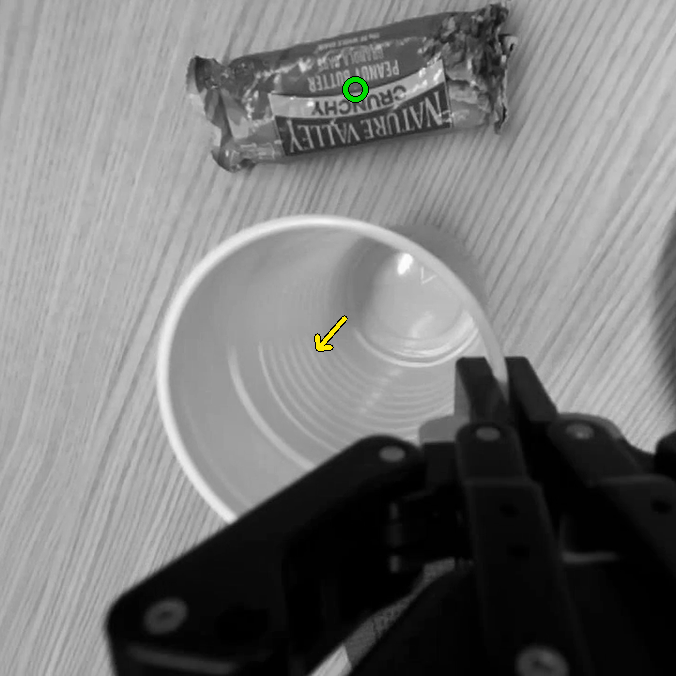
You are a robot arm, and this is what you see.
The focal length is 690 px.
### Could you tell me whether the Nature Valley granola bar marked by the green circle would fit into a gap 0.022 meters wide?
no

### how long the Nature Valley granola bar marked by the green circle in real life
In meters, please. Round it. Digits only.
0.12

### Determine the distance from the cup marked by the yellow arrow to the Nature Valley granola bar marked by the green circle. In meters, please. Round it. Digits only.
0.10

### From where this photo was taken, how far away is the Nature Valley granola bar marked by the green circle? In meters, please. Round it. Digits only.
0.26

